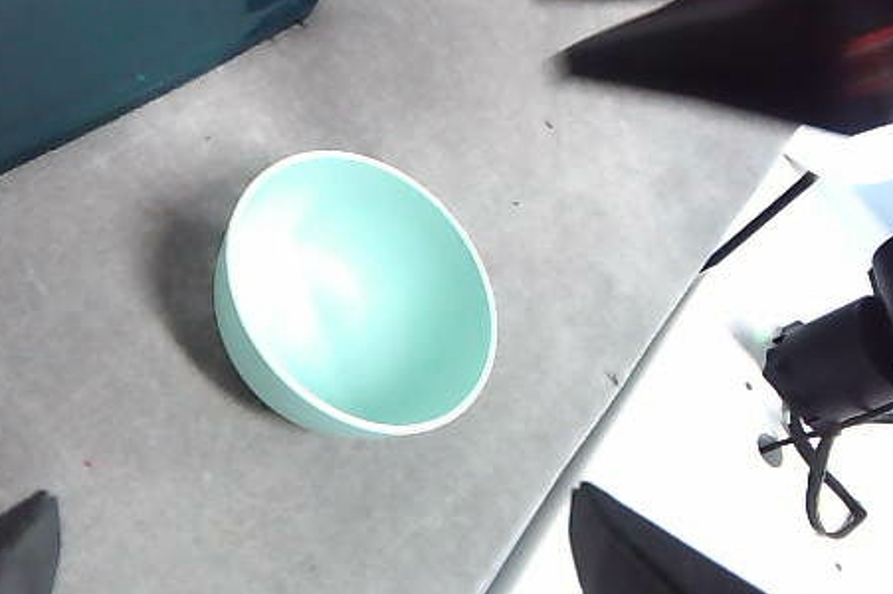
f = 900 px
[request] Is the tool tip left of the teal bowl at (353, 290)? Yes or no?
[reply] Yes.
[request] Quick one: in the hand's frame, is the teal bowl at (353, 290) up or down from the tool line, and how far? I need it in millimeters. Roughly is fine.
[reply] down by 71
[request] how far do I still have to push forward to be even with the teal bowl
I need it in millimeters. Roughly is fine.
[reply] 284
